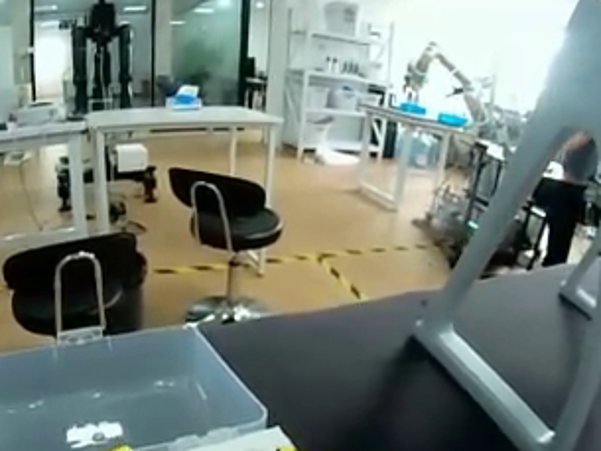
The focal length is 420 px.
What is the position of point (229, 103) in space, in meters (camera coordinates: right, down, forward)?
(-0.946, -1.780, 5.822)

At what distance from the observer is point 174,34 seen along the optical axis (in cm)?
508.3

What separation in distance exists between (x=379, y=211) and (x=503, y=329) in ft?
9.45

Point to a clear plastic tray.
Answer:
(91, 394)

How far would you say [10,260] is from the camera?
2.324 ft

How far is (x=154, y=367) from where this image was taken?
21.7 cm

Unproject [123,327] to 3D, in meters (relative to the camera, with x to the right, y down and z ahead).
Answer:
(-0.608, 0.349, 1.321)

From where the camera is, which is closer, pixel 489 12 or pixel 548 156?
pixel 548 156

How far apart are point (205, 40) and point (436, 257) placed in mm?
4402

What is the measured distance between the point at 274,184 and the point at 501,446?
3.33 meters

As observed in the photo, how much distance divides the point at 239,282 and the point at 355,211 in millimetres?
1450

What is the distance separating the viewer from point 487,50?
484.2cm

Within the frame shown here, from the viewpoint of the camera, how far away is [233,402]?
176mm

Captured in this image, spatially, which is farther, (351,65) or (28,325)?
(351,65)

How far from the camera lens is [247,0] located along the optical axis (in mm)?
5340

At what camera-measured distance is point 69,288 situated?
2.727 feet

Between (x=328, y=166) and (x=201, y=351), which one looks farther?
(x=328, y=166)

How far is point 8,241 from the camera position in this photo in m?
1.55
